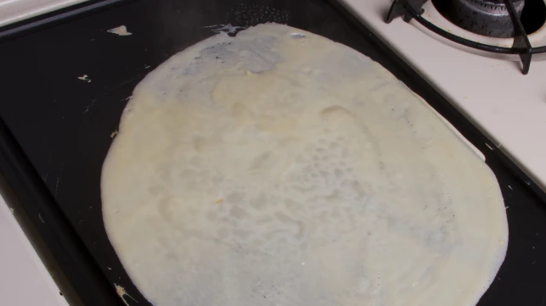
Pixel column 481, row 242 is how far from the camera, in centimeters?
Pixel column 481, row 242 sits about 69.0 cm away.
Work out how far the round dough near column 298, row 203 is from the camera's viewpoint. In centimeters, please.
Somewhere near 69.9 cm.
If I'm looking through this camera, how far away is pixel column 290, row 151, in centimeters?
Estimated at 72.8 cm.
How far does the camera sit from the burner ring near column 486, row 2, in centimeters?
Close to 81.5 cm.
